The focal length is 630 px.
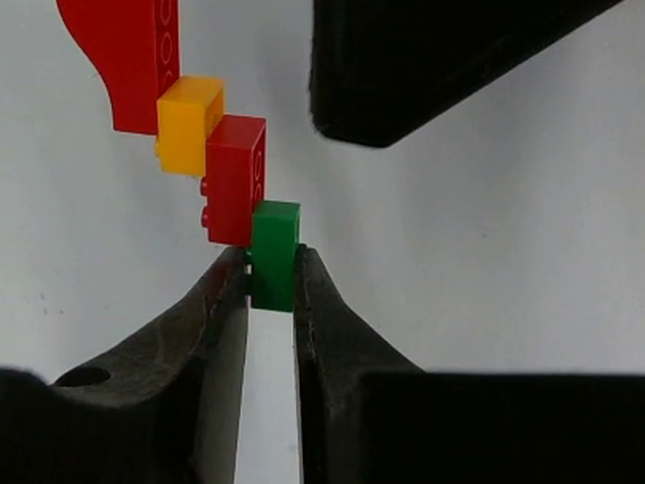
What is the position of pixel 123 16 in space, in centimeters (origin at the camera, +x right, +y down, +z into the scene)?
(-3.7, -4.2, 11.1)

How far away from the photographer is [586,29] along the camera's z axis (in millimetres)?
268

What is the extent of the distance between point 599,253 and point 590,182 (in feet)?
0.120

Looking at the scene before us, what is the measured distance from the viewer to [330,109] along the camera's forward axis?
95 mm

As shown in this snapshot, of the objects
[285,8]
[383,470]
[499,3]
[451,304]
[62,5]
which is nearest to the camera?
[383,470]

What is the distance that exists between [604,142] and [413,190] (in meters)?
0.090

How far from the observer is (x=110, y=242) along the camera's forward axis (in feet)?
0.903

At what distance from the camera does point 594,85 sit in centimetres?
27.7

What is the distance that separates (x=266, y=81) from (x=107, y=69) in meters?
0.148

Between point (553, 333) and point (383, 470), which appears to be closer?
point (383, 470)

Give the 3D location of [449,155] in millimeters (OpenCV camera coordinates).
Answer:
(57, -39, 280)

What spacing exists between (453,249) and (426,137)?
0.055 m

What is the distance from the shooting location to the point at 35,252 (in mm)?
273

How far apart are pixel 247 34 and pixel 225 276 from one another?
6.31 inches

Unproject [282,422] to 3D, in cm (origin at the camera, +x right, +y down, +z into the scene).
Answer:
(-2.0, 8.8, 31.5)

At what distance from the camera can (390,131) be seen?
3.74 inches

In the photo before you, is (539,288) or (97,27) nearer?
(97,27)

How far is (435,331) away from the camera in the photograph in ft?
1.012

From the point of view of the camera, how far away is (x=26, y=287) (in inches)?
10.94

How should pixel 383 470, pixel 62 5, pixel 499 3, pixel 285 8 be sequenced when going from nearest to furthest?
pixel 383 470
pixel 499 3
pixel 62 5
pixel 285 8

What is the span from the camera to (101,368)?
79mm

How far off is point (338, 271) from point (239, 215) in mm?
163

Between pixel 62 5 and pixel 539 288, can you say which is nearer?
pixel 62 5
